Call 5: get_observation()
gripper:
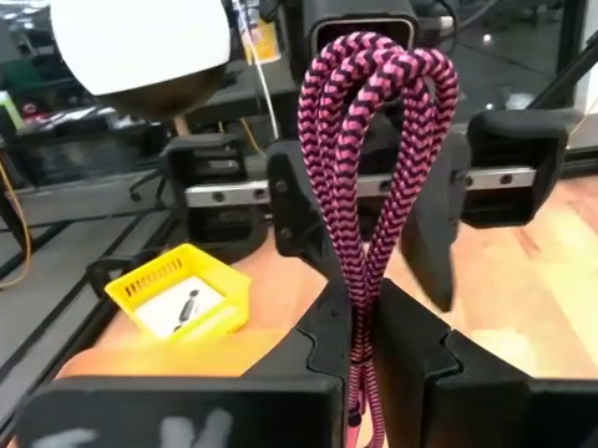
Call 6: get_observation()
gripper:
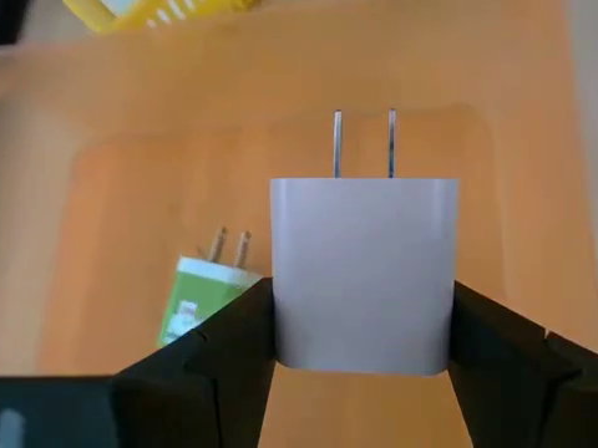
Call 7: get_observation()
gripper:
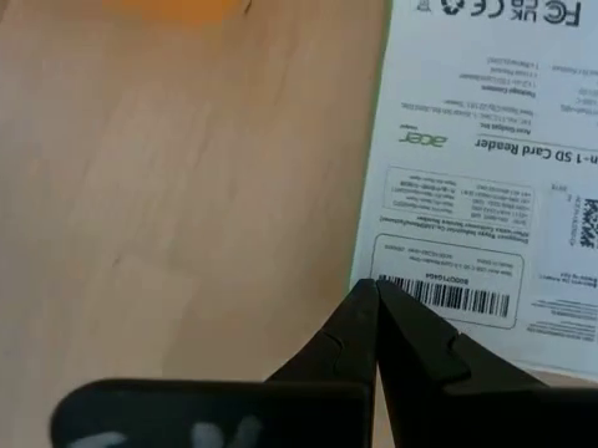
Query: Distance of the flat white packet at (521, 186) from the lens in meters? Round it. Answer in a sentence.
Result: That's 0.1 metres.
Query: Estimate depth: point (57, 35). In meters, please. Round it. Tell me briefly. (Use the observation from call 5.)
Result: Somewhere near 0.5 metres.
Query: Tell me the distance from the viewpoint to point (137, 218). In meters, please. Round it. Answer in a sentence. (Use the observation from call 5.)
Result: It's about 2.9 metres away.
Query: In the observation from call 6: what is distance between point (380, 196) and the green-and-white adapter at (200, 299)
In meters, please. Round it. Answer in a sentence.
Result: That's roughly 0.1 metres.
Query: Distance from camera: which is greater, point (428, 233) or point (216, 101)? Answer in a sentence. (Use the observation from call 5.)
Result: It's point (216, 101).
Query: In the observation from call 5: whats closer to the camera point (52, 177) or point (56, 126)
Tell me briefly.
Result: Point (56, 126), by the look of it.
